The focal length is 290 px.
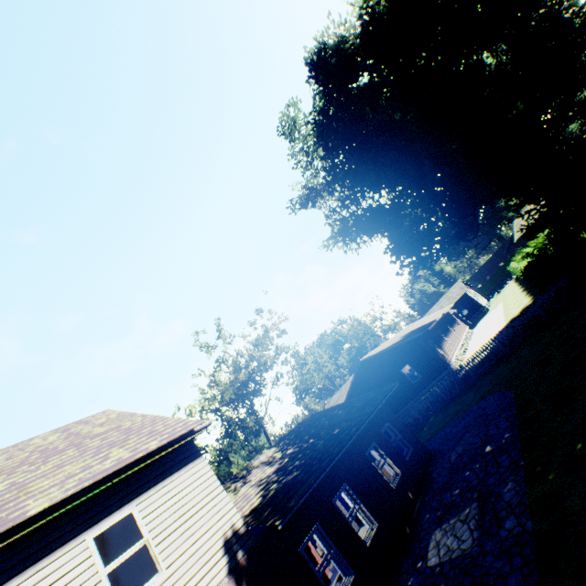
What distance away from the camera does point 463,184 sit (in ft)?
78.1

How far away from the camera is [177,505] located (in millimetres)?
7500

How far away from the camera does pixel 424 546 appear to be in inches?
349

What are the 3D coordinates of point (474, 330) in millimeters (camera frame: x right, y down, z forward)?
(25859, 5276, 41688)

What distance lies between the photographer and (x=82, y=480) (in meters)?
6.96

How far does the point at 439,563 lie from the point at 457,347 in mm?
26819

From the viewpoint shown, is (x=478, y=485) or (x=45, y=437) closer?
(x=478, y=485)

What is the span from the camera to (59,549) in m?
5.91

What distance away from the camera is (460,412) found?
1661 centimetres

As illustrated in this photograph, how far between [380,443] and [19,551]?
12091 millimetres

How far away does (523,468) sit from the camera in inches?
317

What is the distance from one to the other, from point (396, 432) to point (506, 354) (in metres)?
9.67

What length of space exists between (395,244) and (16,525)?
103 feet

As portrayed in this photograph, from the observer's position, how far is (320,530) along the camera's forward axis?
8836mm

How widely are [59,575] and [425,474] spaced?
1318cm

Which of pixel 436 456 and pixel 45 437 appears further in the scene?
pixel 436 456

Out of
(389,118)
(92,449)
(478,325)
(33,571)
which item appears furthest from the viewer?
(478,325)

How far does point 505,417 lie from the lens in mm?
11438

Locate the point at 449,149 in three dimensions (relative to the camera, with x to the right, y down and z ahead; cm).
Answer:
(1295, -1189, 2431)

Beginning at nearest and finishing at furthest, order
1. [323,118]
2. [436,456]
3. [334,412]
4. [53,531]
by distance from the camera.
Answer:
1. [53,531]
2. [436,456]
3. [334,412]
4. [323,118]

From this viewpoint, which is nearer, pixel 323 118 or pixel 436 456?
pixel 436 456

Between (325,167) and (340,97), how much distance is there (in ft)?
21.5

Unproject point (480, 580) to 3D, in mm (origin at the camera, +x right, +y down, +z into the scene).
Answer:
(3957, 6085, 6191)
